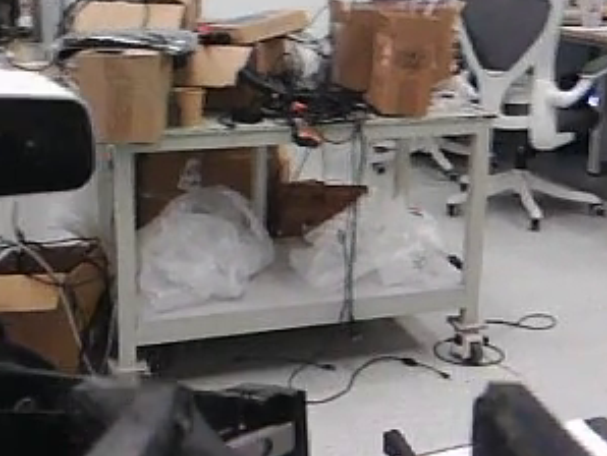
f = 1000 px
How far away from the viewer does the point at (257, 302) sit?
About 271 centimeters.

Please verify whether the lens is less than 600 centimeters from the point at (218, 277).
Yes.

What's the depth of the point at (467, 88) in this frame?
About 276 centimeters.

